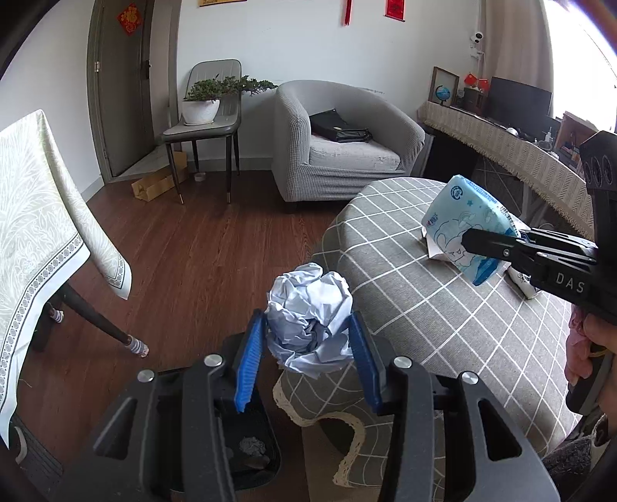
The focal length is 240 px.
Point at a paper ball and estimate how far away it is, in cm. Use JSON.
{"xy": [311, 319], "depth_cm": 10.6}
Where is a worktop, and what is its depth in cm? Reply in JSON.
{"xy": [444, 309], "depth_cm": 17.9}
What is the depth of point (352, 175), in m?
1.047
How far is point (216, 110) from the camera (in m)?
1.077
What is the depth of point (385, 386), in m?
0.067
